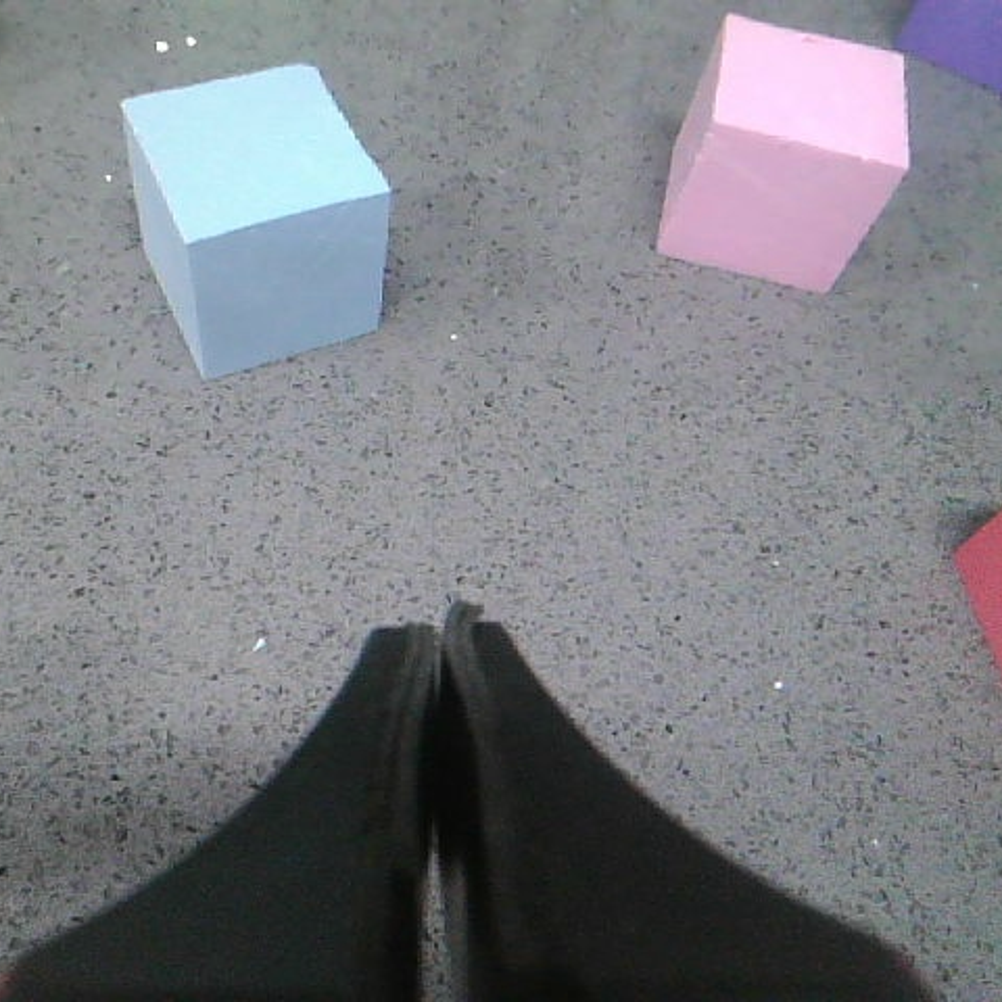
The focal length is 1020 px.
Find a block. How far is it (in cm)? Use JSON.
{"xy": [259, 193], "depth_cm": 28.0}
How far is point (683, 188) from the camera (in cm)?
34.4
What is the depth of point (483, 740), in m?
0.090
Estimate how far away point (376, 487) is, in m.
0.304
